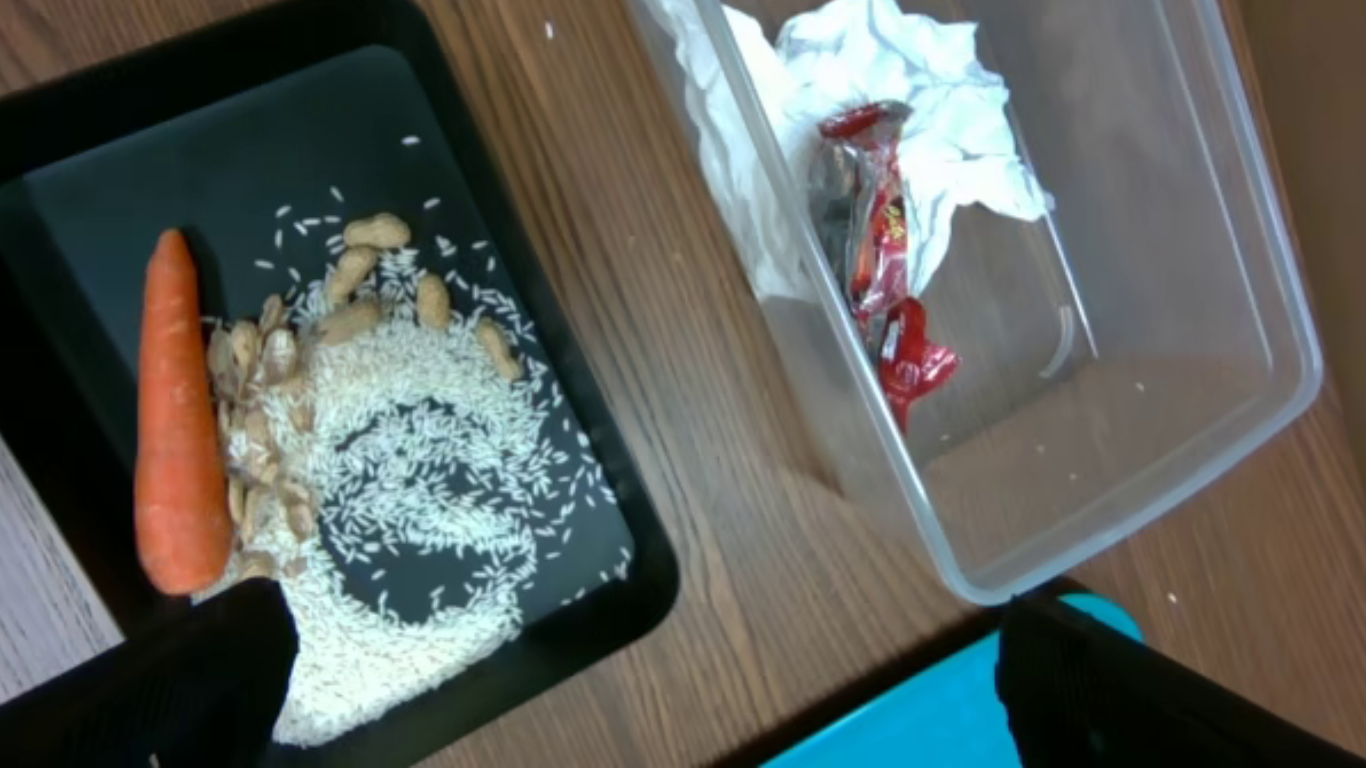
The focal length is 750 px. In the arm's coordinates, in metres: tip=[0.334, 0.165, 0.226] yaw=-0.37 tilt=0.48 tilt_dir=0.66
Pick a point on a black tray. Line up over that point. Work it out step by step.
Black tray: at (42, 351)
Going straight down, the gripper lands at: (510, 410)
Error right in the image ≈ -0.172 m
Error up in the image ≈ 0.026 m
Image right, in the arm's axes = (cos(yaw), sin(yaw)) = (cos(-0.37), sin(-0.37)) = (0.932, -0.362)
Image up, in the arm's axes = (-sin(yaw), cos(yaw)) = (0.362, 0.932)
Move = error right × image right + error up × image up = -0.172 × (0.932, -0.362) + 0.026 × (0.362, 0.932) = (-0.151, 0.086) m
New position = tip + move = (0.334, 0.165) + (-0.151, 0.086) = (0.183, 0.251) m
Distance to move = √((-0.151)² + 0.086²) = 0.174 m
Lined up before the move (within 0.02 m)? 0.174 ≥ 0.02, so no
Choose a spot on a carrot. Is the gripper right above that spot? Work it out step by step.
Carrot: at (179, 491)
Going straight down, the gripper lands at: (510, 410)
Error right in the image ≈ -0.119 m
Error up in the image ≈ -0.025 m
Image right, in the arm's axes = (cos(yaw), sin(yaw)) = (cos(-0.37), sin(-0.37)) = (0.932, -0.362)
Image up, in the arm's axes = (-sin(yaw), cos(yaw)) = (0.362, 0.932)
Move = error right × image right + error up × image up = -0.119 × (0.932, -0.362) + (-0.025) × (0.362, 0.932) = (-0.120, 0.020) m
New position = tip + move = (0.334, 0.165) + (-0.120, 0.020) = (0.214, 0.185) m
Distance to move = √((-0.120)² + 0.020²) = 0.122 m
Lined up (within 0.02 m)? 0.122 ≥ 0.02, so no
